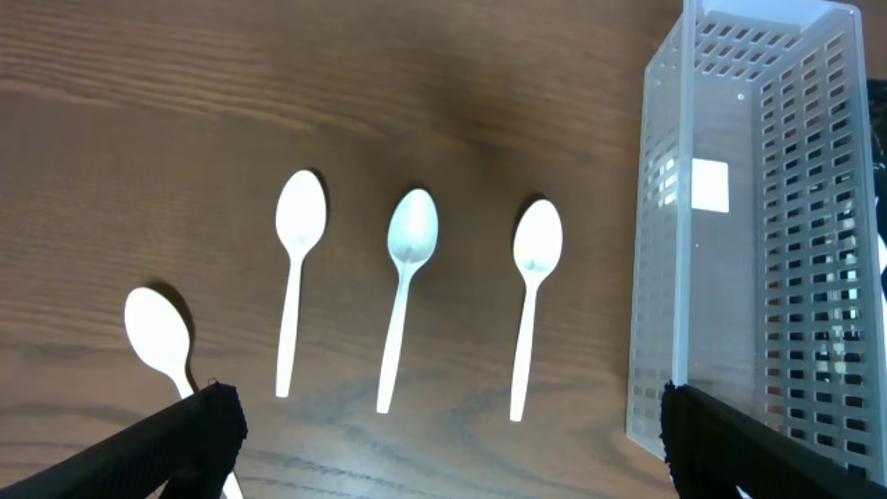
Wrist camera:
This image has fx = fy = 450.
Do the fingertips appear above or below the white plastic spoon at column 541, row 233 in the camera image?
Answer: below
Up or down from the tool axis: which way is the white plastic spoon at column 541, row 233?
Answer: down
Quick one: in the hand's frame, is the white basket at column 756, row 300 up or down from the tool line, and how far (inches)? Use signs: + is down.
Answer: 4.8
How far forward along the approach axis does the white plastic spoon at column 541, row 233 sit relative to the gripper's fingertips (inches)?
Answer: 9.8
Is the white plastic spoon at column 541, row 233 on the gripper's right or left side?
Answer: right
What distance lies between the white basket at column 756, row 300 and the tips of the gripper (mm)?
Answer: 365
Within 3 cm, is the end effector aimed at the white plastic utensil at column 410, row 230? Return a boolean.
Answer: false
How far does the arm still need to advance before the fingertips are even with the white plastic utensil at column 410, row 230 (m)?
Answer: 0.244
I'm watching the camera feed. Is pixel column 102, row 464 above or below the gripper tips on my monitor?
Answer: below
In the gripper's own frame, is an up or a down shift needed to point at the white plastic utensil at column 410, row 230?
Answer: down
